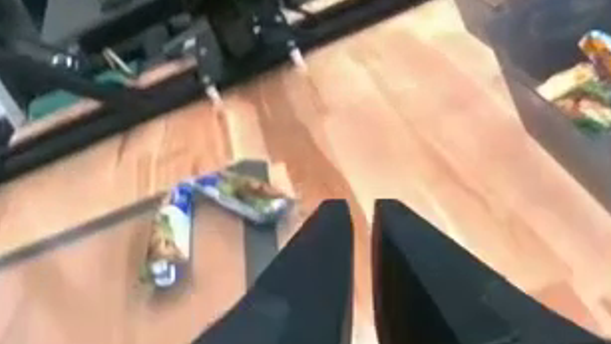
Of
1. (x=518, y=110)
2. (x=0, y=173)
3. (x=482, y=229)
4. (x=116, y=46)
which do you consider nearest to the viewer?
(x=482, y=229)

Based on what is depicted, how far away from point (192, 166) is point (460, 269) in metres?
0.576

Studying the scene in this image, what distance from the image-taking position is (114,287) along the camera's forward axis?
1.689 feet

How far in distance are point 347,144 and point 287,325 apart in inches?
19.76

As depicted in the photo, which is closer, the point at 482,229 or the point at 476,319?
the point at 476,319

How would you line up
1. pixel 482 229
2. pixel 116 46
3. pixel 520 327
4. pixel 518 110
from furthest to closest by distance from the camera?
pixel 116 46
pixel 518 110
pixel 482 229
pixel 520 327

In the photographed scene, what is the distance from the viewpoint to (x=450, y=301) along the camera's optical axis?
0.231 ft

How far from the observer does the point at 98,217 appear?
2.052ft

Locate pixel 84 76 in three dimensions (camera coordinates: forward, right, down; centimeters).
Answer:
(77.4, -26.8, -11.6)

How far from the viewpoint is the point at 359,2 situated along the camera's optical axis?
80.4 cm

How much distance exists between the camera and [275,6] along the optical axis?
0.766m

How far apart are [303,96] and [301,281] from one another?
608 mm

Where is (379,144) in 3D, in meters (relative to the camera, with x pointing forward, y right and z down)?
(0.544, 0.061, -0.024)

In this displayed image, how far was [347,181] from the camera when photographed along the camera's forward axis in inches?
20.24

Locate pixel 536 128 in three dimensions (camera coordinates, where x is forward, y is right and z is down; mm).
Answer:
(451, 160, -31)

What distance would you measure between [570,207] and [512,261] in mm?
54

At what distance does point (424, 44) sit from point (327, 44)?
0.142 meters

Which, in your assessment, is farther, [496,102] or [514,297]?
[496,102]

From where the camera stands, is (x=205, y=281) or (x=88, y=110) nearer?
(x=205, y=281)

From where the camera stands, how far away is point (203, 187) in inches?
22.11

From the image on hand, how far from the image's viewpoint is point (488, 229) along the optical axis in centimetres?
41.1

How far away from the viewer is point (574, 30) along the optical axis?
1.562 feet

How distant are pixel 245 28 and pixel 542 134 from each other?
0.407 m
